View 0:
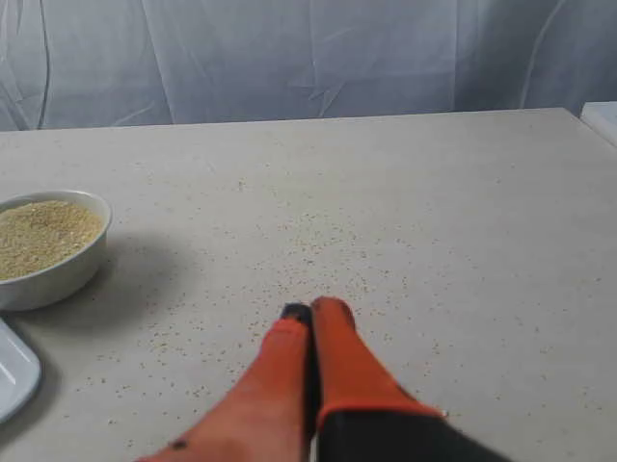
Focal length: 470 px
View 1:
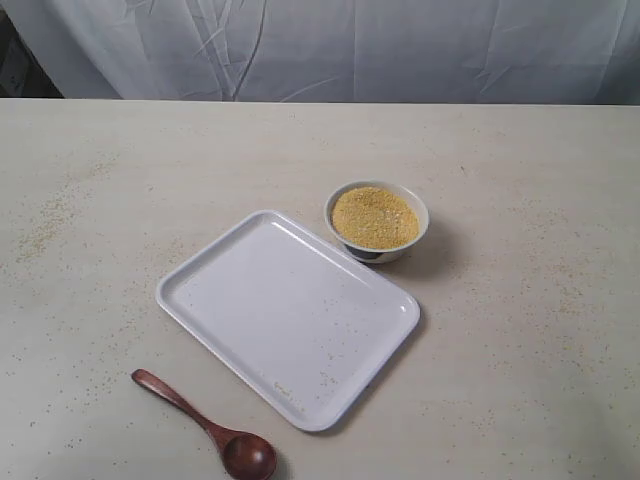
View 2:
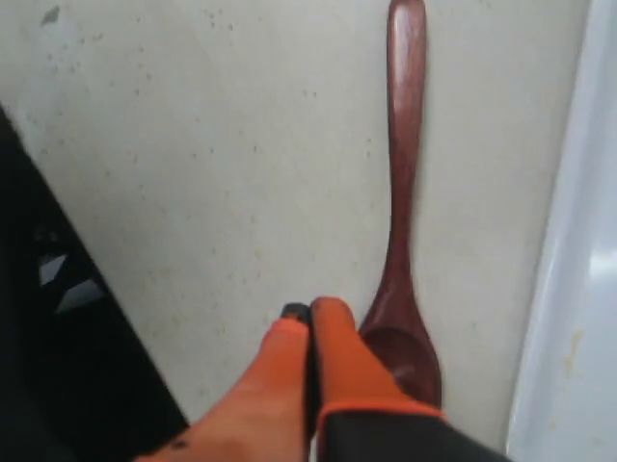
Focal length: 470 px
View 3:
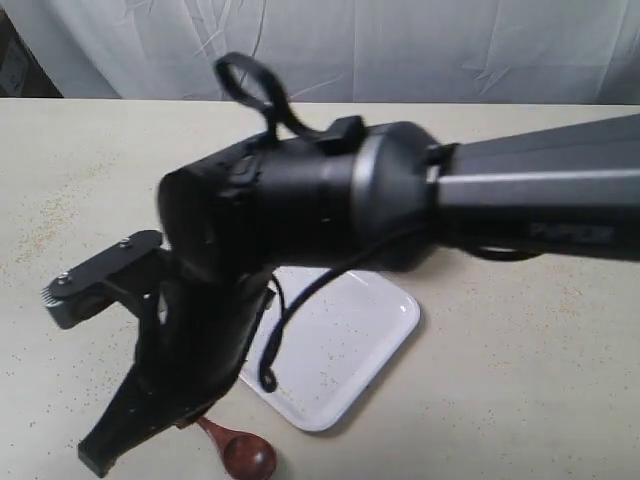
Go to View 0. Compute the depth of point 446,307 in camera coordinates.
36.8 centimetres.
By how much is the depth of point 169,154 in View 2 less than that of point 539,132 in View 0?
40.8 centimetres.
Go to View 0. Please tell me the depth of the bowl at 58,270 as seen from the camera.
34.8 centimetres.
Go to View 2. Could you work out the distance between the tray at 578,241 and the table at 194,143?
16.4 centimetres.
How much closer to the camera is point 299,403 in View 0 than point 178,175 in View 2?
14.4 centimetres.
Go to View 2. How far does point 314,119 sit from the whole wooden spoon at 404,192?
4.9 centimetres.
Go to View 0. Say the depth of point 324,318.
10.6 centimetres.
